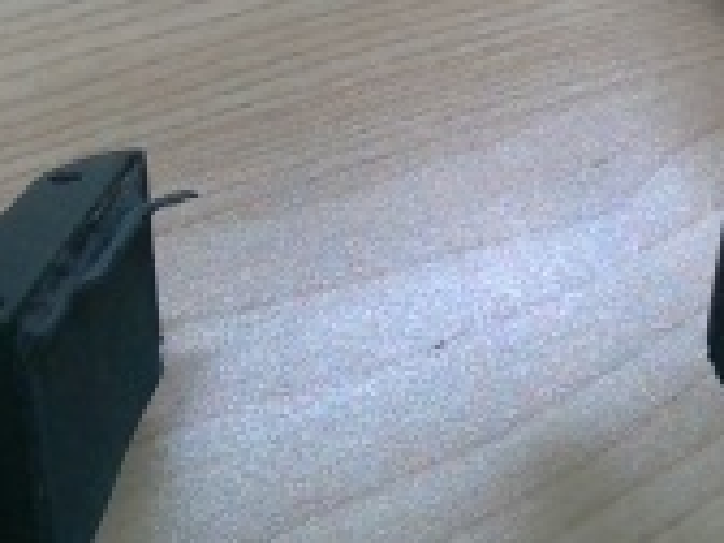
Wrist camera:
Is pixel (683, 32) nearer the camera than pixel (135, 351), or is it the reverse? Use a full sentence.
Answer: Of pixel (135, 351) and pixel (683, 32), the one nearer the lens is pixel (135, 351).
Please determine whether pixel (213, 2) is closer to the camera than pixel (674, 450). Return a boolean.
Answer: false
Pixel (674, 450) and pixel (471, 183): distance? Use a full sentence.
Answer: The 3D distance between pixel (674, 450) and pixel (471, 183) comes to 46 mm.
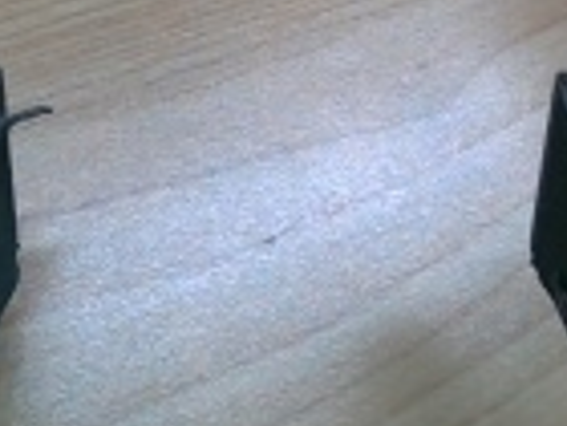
Pixel (54, 54) and pixel (289, 204): distance? Use a full sentence.
Answer: The 3D distance between pixel (54, 54) and pixel (289, 204) comes to 41 mm.
